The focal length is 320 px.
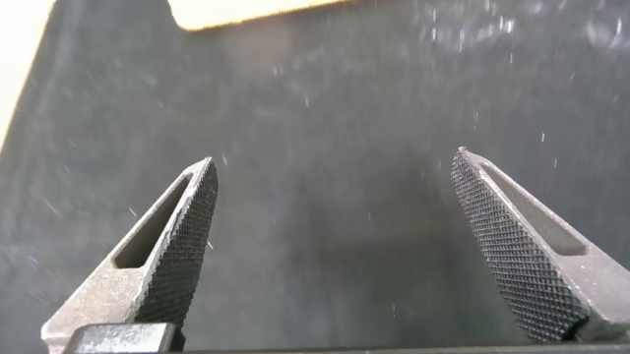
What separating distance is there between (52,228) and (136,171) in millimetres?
78

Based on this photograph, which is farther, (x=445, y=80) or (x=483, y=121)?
(x=445, y=80)

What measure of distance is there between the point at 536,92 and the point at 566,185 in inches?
3.71

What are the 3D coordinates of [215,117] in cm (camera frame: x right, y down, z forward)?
(-8.9, -5.6, 30.2)

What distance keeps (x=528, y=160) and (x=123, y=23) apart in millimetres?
463

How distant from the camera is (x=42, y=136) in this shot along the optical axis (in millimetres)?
310

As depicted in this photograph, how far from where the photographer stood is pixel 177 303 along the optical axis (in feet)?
0.290

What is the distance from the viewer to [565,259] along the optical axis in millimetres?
76

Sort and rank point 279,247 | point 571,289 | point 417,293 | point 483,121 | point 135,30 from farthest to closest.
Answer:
point 135,30, point 483,121, point 279,247, point 417,293, point 571,289

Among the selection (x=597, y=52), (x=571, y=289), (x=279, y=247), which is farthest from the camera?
(x=597, y=52)

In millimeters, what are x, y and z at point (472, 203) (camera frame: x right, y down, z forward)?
(58, 10, 112)

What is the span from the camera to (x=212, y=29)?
37.0cm

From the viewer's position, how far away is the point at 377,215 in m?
0.238

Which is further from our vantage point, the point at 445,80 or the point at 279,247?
the point at 445,80

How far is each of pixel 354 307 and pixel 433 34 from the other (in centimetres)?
28.3

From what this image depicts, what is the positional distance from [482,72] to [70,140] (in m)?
0.402

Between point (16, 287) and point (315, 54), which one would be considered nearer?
point (16, 287)

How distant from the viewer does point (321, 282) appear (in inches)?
8.58

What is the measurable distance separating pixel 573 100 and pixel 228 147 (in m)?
0.305

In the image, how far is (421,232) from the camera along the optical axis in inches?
9.00

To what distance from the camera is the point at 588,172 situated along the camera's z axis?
0.790 feet

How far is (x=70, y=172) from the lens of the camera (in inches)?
11.24

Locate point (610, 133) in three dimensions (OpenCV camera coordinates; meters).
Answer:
(0.246, -0.035, 0.256)
